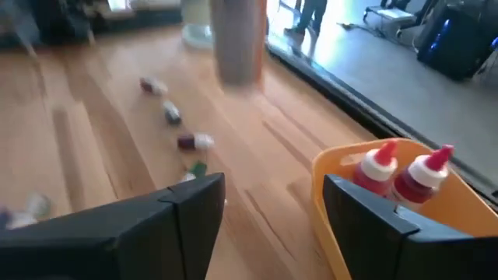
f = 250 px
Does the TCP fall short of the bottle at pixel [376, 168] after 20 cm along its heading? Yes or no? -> no
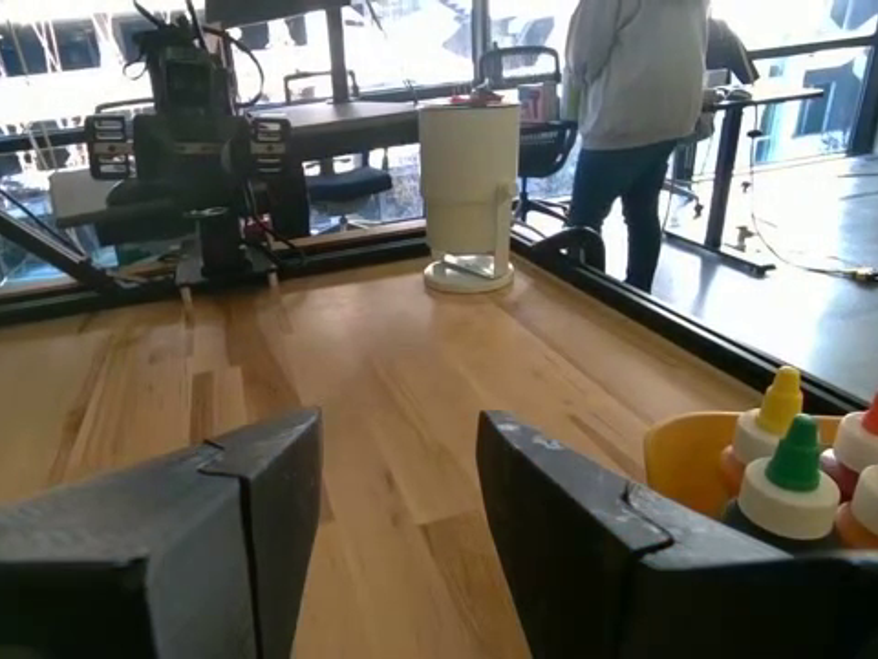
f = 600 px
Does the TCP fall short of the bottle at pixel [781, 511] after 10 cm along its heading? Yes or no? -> no
